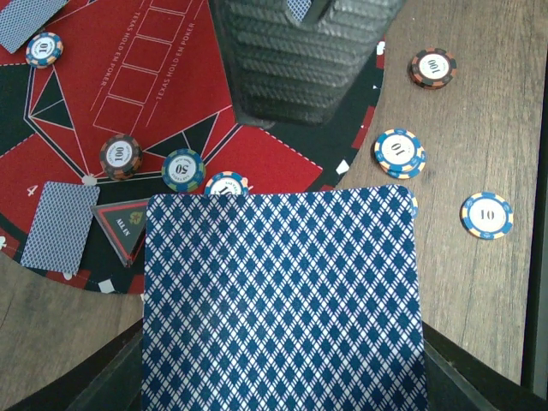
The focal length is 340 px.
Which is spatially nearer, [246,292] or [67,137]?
[246,292]

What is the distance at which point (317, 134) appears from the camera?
0.31 m

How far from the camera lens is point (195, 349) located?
0.07m

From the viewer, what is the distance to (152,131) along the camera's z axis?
333 mm

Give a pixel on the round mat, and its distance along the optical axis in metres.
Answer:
(128, 77), 0.351 metres

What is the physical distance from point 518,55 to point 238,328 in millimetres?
371

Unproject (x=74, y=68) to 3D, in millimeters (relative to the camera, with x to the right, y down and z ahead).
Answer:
(-222, -152, 362)

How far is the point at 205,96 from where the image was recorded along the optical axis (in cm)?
33.5

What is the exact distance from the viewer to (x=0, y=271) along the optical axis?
1.055 feet

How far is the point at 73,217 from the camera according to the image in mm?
320

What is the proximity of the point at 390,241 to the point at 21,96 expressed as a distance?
440mm

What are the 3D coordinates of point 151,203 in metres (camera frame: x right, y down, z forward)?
(-0.029, -0.001, 0.078)

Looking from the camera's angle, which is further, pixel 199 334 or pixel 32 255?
pixel 32 255

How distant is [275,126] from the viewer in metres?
0.32

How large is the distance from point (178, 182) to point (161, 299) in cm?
24.6

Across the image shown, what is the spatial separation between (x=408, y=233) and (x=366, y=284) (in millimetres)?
14

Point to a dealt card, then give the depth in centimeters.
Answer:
[60,225], 32.0 centimeters

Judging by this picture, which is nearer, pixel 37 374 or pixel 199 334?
pixel 199 334

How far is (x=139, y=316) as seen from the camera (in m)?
0.30
